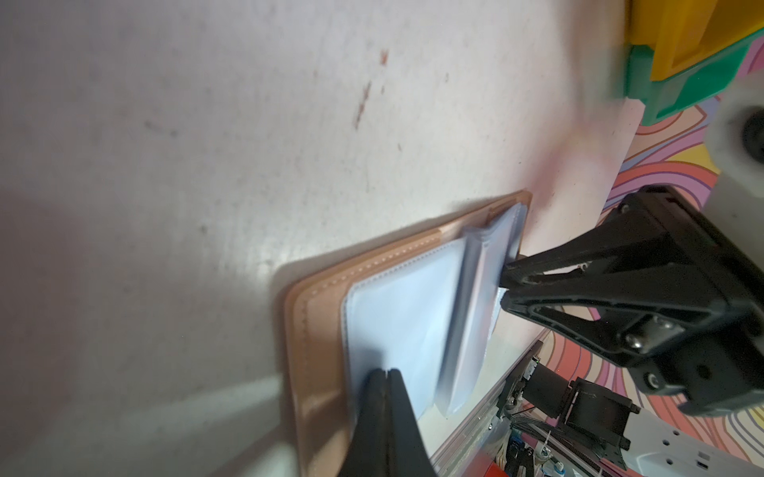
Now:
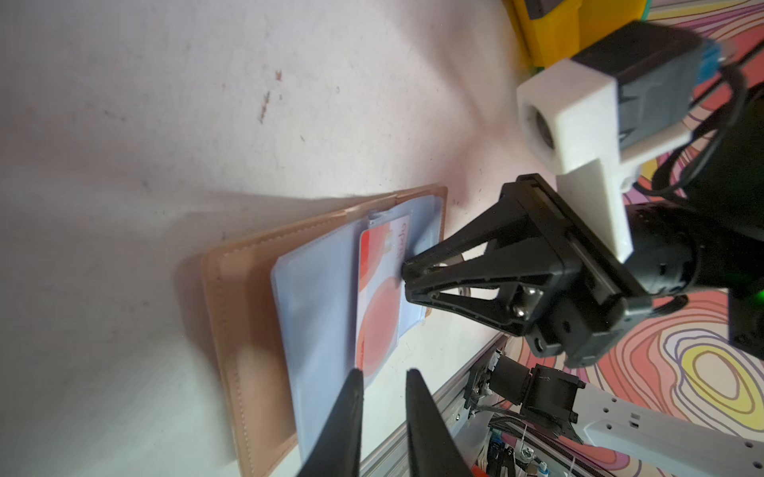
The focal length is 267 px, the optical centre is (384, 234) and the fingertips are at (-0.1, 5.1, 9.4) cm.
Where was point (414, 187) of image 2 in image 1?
[501, 196]
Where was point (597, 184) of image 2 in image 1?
out of view
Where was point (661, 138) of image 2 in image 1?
out of view
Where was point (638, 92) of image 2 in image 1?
out of view
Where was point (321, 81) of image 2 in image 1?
[430, 65]
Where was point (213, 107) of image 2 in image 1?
[299, 109]
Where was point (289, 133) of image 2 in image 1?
[386, 141]
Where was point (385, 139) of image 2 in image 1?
[482, 141]
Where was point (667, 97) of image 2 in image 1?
out of view
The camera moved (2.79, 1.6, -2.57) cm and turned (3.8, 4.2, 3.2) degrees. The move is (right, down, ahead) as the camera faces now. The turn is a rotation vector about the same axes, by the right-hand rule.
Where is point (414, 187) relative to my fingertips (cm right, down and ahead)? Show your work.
Same point in image 1: (501, 196)
Lens distortion: small
Without the rotation = (501, 196) rotated by (-3.8, -4.2, -3.2) degrees = (476, 209)
Disparity in x = 476 − 414 = 62 px
Pixels from centre = 476 − 384 = 92 px
Depth = (focal length × move right − pixels from centre × move ahead) / disparity = (267 × 2.79 − 92 × (-2.57)) / 62 = (744.93 − (-236.44)) / 62 = 981.37 / 62 = 15.8 cm
Right of the camera ≈ 1.8 cm
Down from the camera ≈ -2.6 cm
Offset = (right, down, depth) − fingertips = (1.8, -2.6, 15.8) − (-0.1, 5.1, 9.4) = (1.9, -7.7, 6.4) cm
Is that point where the fingertips would close? no
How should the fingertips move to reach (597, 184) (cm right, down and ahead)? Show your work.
Same point in image 1: out of view, so can't triangulate
Depth by eye ≈ 11.4 cm
Right of the camera = (x − centre x) × depth / focal length = (597 − 384) × 11.4 / 267 = 9.1 cm
Down from the camera = (y − centre y) × depth / focal length = (184 − 234) × 11.4 / 267 = -2.1 cm
Offset = (right, down, depth) − fingertips = (9.1, -2.1, 11.4) − (-0.1, 5.1, 9.4) = (9.2, -7.2, 2.0) cm
Is that point where the fingertips would close? no
